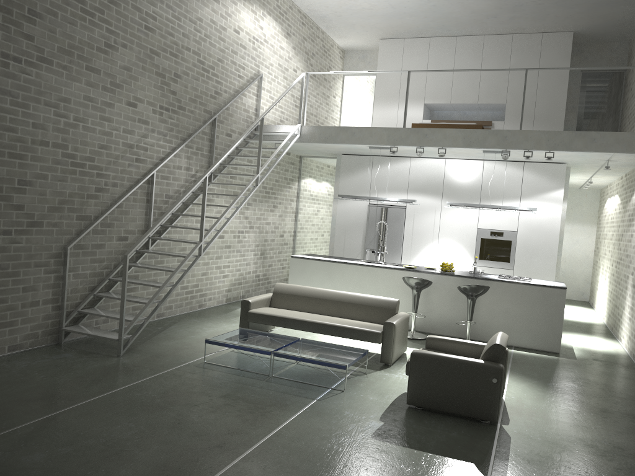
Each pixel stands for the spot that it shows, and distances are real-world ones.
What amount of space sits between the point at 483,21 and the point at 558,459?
959cm

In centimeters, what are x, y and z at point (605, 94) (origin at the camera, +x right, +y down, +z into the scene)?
(633, -316, 1209)

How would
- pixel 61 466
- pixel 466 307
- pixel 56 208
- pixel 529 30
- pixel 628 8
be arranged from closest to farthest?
pixel 61 466, pixel 56 208, pixel 466 307, pixel 628 8, pixel 529 30

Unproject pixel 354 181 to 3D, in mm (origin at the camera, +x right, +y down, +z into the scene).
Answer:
(745, -1146, 11104)

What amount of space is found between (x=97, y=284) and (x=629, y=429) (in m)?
6.02

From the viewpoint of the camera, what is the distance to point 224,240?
9.59m

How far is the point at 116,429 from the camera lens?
163 inches

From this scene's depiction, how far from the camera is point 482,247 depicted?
10.2 meters

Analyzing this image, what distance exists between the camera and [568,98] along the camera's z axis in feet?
40.4

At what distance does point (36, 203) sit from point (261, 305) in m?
3.07

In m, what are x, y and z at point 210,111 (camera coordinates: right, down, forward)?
(-1.71, -2.03, 8.81)

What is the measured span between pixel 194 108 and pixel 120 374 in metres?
4.45

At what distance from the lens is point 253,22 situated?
387 inches

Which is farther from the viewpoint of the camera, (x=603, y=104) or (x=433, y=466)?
(x=603, y=104)

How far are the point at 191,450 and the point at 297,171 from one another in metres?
8.81

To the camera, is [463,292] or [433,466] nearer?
[433,466]

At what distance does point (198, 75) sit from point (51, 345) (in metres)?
4.47

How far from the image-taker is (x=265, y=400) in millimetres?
5036

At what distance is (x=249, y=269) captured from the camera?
34.6 feet

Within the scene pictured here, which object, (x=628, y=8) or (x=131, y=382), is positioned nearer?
(x=131, y=382)

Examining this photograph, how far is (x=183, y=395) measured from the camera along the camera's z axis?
16.4ft

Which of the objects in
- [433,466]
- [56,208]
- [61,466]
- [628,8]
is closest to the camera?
[61,466]

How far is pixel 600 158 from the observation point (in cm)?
878
